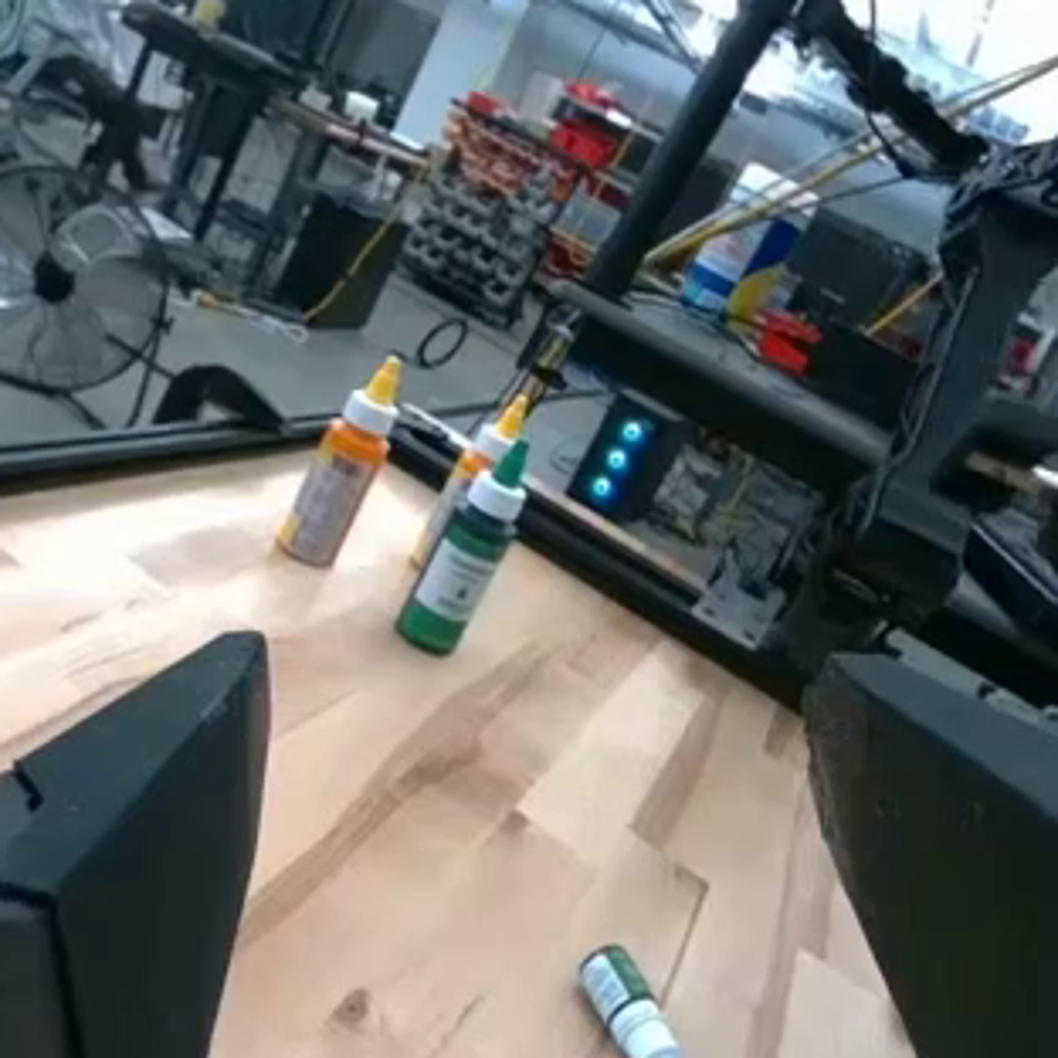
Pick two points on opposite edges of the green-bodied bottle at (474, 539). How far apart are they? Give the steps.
Actual size ≈ 12.4 cm
Endpoints: (420, 648), (523, 442)
Size in the image = √((523 - 420)² + (648 - 442)²) = 230 px
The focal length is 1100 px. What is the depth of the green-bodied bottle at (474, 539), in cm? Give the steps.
Distance = focal length · actual size / size in the image = 1100 · 12.4 / 230 = 59.3 cm
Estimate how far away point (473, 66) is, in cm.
446.5
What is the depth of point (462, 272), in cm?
422.6
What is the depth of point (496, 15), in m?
4.401
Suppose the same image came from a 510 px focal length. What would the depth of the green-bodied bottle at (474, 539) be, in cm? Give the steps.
Distance = focal length · actual size / size in the image = 510 · 12.4 / 230 = 27.5 cm
